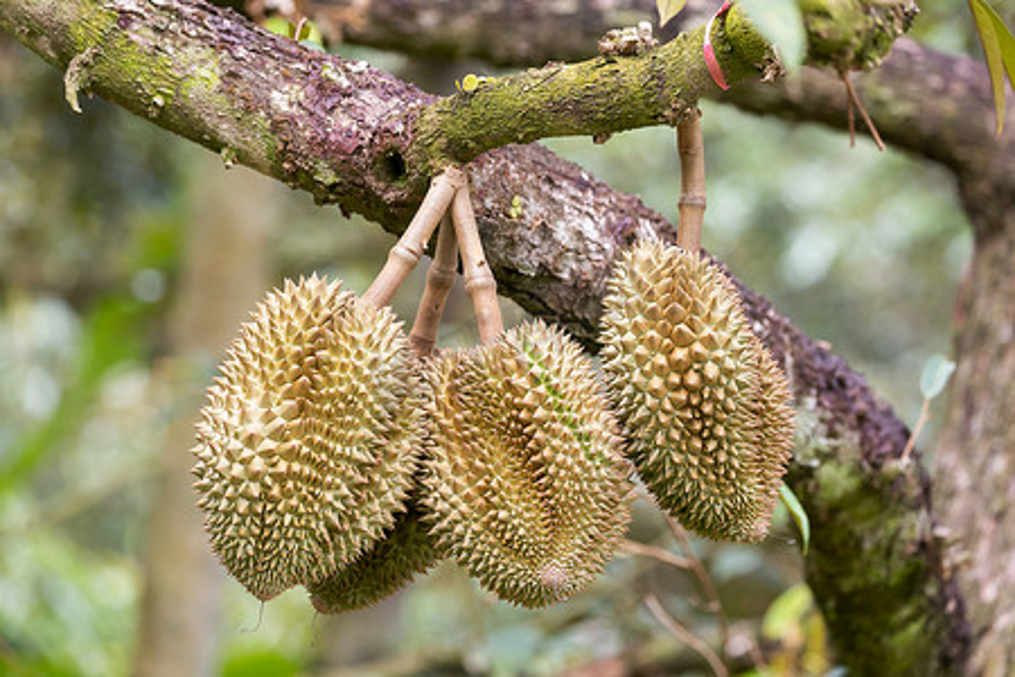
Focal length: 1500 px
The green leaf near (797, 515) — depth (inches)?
Close to 45.3 in.

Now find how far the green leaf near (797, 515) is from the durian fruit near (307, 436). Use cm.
Best guess: 41.1 cm.

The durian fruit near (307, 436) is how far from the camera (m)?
Depth: 0.942 m.

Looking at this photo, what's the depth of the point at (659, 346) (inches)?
I'd say 39.1 in.

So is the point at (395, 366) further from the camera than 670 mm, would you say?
Yes.

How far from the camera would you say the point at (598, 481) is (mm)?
Somewhere near 979 mm.

